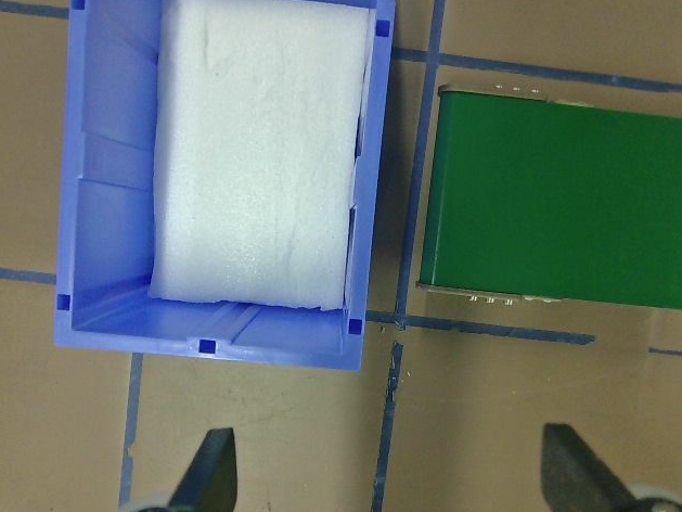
quick check: the point at (44, 200) or the point at (453, 272) closer to cam? Tell me briefly. Answer: The point at (453, 272) is in front.
quick check: the point at (352, 257) or the point at (637, 423) closer to cam? Tell me briefly. Answer: The point at (352, 257) is in front.
quick check: the point at (389, 409) or the point at (101, 120) closer to cam? Tell me briefly. Answer: The point at (101, 120) is in front.
The point at (647, 448) — depth in metres? Tell me briefly. Answer: Roughly 0.477 metres from the viewpoint.
distance from the point at (453, 272) to the point at (637, 423) in metres? Tell me briefly. Answer: Best guess: 0.258 metres.
